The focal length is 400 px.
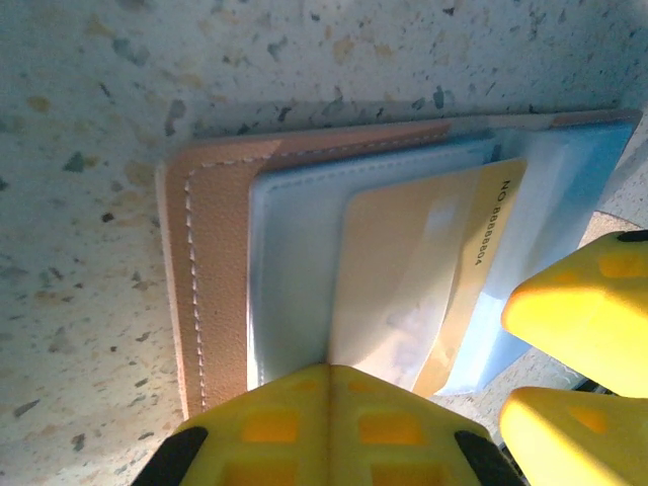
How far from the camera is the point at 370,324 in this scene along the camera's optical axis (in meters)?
0.092

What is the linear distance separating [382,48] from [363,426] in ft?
0.218

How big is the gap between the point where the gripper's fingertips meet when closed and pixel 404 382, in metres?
0.033

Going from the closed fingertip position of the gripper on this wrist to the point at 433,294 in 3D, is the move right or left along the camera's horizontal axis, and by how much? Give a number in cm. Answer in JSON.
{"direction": "right", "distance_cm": 2.7}

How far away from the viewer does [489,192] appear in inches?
3.76

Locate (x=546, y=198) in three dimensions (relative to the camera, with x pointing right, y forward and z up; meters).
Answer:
(0.062, 0.110, 0.012)

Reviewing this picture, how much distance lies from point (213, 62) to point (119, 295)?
0.126ft

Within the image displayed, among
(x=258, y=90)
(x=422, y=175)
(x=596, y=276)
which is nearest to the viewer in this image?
(x=258, y=90)

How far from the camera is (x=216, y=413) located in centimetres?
6.8

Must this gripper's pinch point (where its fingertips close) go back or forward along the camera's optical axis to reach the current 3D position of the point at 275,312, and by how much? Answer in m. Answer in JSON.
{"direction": "back", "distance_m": 0.018}

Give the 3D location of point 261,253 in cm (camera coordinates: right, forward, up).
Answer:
(-1.1, 6.7, -0.2)

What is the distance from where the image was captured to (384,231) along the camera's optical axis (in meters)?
0.081

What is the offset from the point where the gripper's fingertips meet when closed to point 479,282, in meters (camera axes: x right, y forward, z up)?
(0.044, 0.021, 0.022)

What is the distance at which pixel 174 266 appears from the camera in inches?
2.50

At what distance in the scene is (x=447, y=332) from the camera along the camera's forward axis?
11.7cm

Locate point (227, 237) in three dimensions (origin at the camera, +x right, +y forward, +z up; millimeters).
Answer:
(-16, 65, 1)

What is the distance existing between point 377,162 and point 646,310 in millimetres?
80

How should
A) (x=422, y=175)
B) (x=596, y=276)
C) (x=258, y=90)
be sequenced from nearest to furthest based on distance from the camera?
(x=258, y=90) → (x=422, y=175) → (x=596, y=276)

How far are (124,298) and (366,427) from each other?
47 millimetres

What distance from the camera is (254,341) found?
77mm

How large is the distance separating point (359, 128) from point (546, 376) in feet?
0.995

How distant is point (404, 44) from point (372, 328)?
61 mm

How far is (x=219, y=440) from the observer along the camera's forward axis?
0.197 ft

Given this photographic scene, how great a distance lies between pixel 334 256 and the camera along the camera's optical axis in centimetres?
7.7

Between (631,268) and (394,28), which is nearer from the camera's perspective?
(394,28)

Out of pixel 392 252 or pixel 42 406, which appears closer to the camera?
pixel 42 406

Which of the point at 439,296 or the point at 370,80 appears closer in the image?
the point at 370,80
